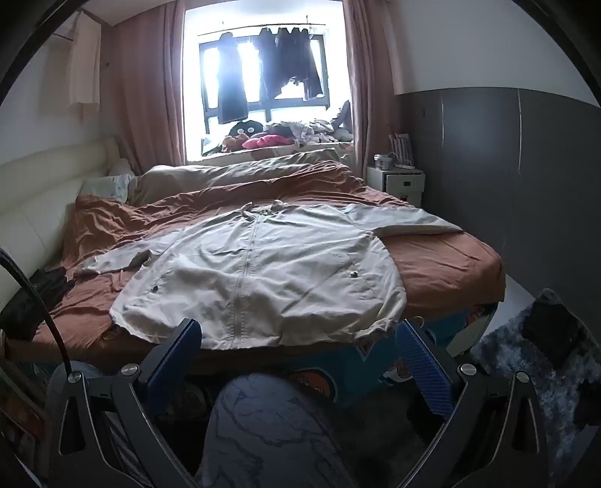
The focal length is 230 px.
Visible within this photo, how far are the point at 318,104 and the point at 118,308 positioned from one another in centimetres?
292.8

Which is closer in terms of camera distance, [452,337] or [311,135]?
[452,337]

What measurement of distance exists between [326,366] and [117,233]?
1.175 m

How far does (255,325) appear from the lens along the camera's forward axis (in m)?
0.369

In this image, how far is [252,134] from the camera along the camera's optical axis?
7.628ft

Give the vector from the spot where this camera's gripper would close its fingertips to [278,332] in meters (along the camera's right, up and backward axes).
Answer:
(-0.036, -0.086, -0.217)

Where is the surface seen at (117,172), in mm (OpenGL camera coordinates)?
(-1470, 640, -1395)

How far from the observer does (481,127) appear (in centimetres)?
104.6

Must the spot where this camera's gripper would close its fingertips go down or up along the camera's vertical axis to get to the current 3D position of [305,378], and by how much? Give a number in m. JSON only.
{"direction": "down", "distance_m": 0.220}

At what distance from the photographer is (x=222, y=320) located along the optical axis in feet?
1.276

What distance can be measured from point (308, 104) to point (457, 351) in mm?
2877

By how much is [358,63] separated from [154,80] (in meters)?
1.750

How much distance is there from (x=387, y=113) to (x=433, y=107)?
1.563 feet

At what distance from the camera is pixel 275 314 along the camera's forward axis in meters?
0.368

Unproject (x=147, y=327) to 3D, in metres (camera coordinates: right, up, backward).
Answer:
(-0.282, -0.139, -0.353)

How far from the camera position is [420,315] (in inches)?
16.27

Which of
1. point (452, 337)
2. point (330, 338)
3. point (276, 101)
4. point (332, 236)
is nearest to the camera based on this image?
point (330, 338)

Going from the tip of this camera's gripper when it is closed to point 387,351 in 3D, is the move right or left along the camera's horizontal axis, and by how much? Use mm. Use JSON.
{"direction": "right", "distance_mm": 181}

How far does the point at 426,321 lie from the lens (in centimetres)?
42.2

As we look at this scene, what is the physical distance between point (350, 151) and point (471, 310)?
74.30 inches

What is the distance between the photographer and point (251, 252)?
683 millimetres

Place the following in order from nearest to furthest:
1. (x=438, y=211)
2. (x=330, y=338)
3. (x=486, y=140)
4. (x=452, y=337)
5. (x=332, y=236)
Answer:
(x=330, y=338) → (x=452, y=337) → (x=332, y=236) → (x=486, y=140) → (x=438, y=211)

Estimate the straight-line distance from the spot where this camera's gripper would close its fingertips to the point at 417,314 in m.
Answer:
0.371

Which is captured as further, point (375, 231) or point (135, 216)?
point (135, 216)

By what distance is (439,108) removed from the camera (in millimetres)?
1363

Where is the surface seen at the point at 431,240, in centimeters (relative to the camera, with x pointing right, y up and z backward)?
(42.2, 3.9, -68.8)

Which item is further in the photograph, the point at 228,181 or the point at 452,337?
the point at 228,181
